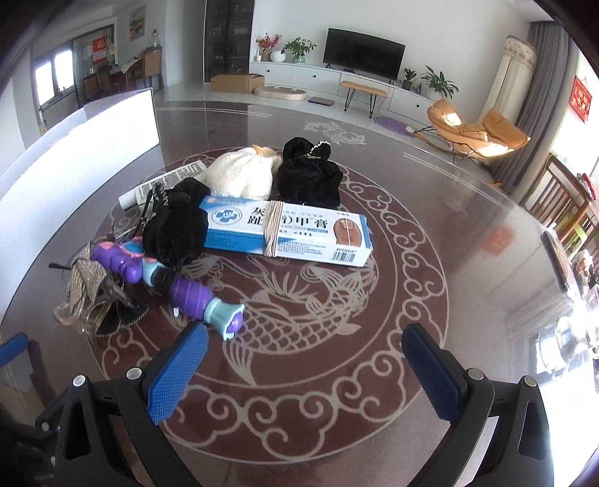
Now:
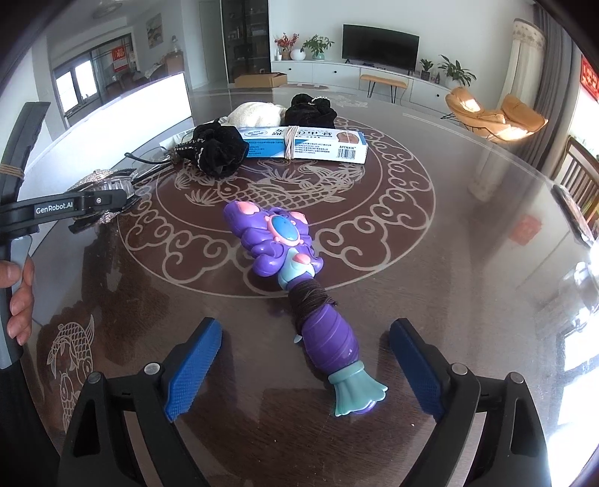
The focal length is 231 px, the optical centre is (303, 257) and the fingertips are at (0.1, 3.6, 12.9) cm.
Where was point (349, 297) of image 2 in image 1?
[368, 450]
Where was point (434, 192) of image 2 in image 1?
[447, 294]
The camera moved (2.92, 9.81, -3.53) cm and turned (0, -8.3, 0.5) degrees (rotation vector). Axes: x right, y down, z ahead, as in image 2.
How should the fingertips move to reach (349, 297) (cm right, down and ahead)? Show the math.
In image 1: (368, 450)
Lens distortion: too large to triangulate
Estimated depth ≈ 13.2 cm
Right of the camera = (x - centre x) · depth / focal length = (349 - 303) · 13.2 / 231 = 2.6 cm
Down from the camera = (y - centre y) · depth / focal length = (297 - 257) · 13.2 / 231 = 2.3 cm
From the fingertips = (right, down, depth) - fingertips = (2.6, 2.3, 13.2) - (0.1, 3.6, 12.9) = (2.5, -1.3, 0.3) cm
Between the fingers? maybe
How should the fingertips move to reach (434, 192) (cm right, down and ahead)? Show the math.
In image 1: (447, 294)
Lens distortion: too large to triangulate
Estimated depth ≈ 19.7 cm
Right of the camera ≈ 13.1 cm
Down from the camera ≈ -6.5 cm
From the fingertips = (right, down, depth) - fingertips = (13.1, -6.5, 19.7) - (0.1, 3.6, 12.9) = (13.0, -10.1, 6.8) cm
Between the fingers? no
